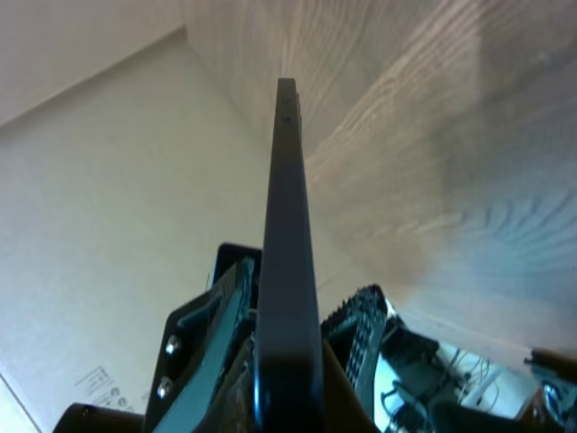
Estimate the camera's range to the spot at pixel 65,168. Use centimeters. 81.5 cm
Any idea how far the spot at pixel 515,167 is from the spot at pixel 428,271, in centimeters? 29.1 cm
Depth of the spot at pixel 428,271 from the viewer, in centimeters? 57.0 cm
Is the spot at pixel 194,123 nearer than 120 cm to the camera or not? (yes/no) Yes
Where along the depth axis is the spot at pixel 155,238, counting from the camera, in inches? 32.7 in
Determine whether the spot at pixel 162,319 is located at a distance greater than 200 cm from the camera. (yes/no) No
